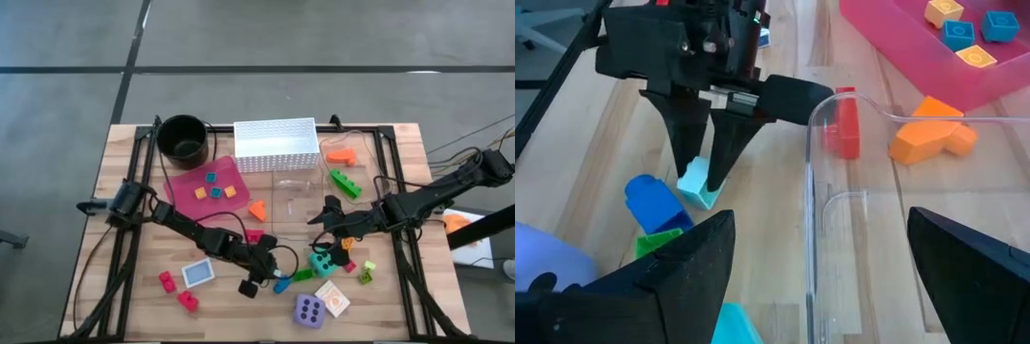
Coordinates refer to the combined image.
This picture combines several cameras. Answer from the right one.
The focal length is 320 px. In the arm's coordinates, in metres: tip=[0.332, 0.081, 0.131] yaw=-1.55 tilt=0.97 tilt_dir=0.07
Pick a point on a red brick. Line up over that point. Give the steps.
Red brick: at (846, 123)
Spot straight below the gripper: (827, 312)
Error right in the picture ~ 0.024 m
Error up in the picture ~ 0.154 m
Picture right, in the arm's axes = (cos(yaw), sin(yaw)) = (cos(-1.55), sin(-1.55)) = (0.021, -1.000)
Picture up, in the arm's axes = (-sin(yaw), cos(yaw)) = (1.000, 0.021)
Move = error right * picture right + error up * picture up = 0.024 * (0.021, -1.000) + 0.154 * (1.000, 0.021) = (0.155, -0.021) m
Goal = tip + move = (0.332, 0.081) + (0.155, -0.021) = (0.487, 0.060) m
Length of the move = sqrt(0.155**2 + (-0.021)**2) = 0.156 m
Already lined up (within 0.02 m)? 0.156 >= 0.02, so no
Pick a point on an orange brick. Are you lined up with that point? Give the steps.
Orange brick: at (931, 138)
Spot straight below the gripper: (827, 312)
Error right in the picture ~ 0.097 m
Error up in the picture ~ 0.137 m
Picture right, in the arm's axes = (cos(yaw), sin(yaw)) = (cos(-1.55), sin(-1.55)) = (0.021, -1.000)
Picture up, in the arm's axes = (-sin(yaw), cos(yaw)) = (1.000, 0.021)
Move = error right * picture right + error up * picture up = 0.097 * (0.021, -1.000) + 0.137 * (1.000, 0.021) = (0.139, -0.094) m
Goal = tip + move = (0.332, 0.081) + (0.139, -0.094) = (0.471, -0.013) m
Length of the move = sqrt(0.139**2 + (-0.094)**2) = 0.168 m
Lined up (within 0.02 m)? 0.168 >= 0.02, so no
